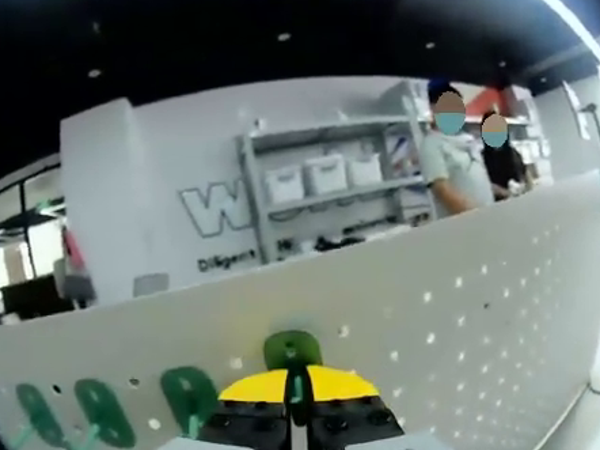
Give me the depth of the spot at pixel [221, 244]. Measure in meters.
2.478m
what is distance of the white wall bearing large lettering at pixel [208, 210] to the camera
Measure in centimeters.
246.6cm
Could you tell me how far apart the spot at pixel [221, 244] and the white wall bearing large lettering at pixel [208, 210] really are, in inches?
12.8in
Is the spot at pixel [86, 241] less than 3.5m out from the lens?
Yep
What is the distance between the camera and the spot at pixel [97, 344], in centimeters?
9.8cm
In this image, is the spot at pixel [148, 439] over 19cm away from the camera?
Nope
